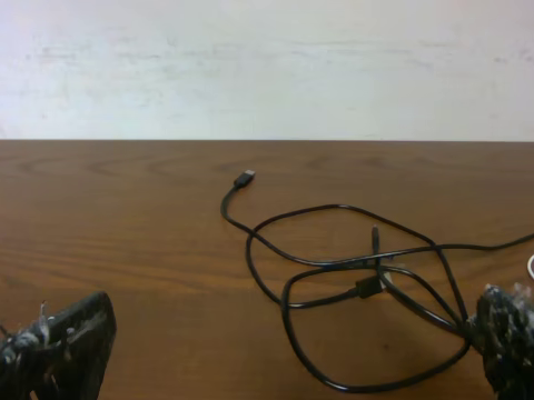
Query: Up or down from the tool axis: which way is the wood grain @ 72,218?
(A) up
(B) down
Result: (B)
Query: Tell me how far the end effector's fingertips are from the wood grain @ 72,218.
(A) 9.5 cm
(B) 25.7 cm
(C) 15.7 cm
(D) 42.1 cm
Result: (D)
